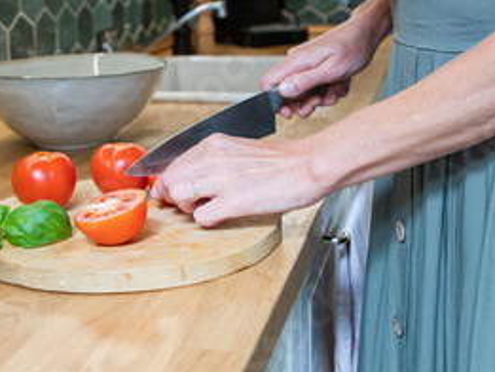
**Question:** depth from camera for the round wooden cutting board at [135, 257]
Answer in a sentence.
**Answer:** In camera coordinates, the round wooden cutting board at [135, 257] has a depth of 110.0 centimeters.

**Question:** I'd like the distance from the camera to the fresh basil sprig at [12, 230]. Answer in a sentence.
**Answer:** Looking through the camera, the fresh basil sprig at [12, 230] is about 111.8 centimeters away.

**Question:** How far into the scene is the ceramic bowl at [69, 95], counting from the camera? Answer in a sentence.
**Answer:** Along the camera's viewing axis, the ceramic bowl at [69, 95] is 150.0 centimeters out.

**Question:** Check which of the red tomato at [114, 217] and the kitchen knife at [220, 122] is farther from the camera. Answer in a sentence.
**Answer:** Of the red tomato at [114, 217] and the kitchen knife at [220, 122], the more remote from the camera is the kitchen knife.

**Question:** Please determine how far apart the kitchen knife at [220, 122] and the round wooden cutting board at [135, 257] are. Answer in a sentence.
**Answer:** The real-world distance between the kitchen knife at [220, 122] and the round wooden cutting board at [135, 257] is approximately 25.4 centimeters.

